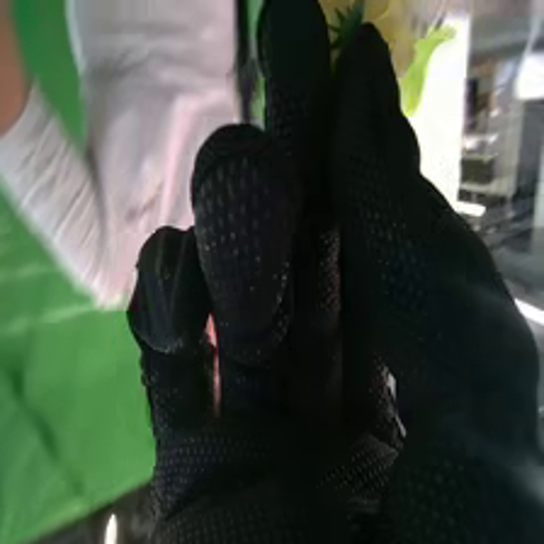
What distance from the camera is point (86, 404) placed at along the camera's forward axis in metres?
1.114

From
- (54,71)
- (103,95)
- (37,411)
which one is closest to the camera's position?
(103,95)

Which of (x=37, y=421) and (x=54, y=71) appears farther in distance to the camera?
(x=37, y=421)

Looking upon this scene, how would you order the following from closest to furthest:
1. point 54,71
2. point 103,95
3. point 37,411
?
point 103,95, point 54,71, point 37,411

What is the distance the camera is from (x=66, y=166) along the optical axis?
19.90 inches

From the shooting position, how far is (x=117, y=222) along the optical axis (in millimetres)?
576

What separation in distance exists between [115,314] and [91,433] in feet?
0.996

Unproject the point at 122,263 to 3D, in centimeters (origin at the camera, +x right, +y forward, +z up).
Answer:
(-33.3, 59.9, 0.9)

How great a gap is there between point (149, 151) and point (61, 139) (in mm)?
148

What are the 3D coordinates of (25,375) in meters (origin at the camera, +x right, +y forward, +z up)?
(-0.938, 1.026, -0.222)

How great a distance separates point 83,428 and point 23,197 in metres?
0.848

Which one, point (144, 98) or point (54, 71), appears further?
point (54, 71)

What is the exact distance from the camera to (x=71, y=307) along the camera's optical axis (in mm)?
1053

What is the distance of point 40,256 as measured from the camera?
3.248 feet

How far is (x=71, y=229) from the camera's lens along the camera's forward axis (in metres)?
0.529

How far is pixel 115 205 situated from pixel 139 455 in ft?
2.922

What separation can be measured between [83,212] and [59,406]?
81.3 centimetres

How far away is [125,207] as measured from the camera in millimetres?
576

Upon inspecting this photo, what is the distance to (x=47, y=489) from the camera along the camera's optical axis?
3.587 feet

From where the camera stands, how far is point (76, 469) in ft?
3.691

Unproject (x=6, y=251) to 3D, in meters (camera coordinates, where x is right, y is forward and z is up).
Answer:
(-0.932, 0.947, 0.037)

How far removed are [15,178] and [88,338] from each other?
737 mm

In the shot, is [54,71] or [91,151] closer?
[91,151]
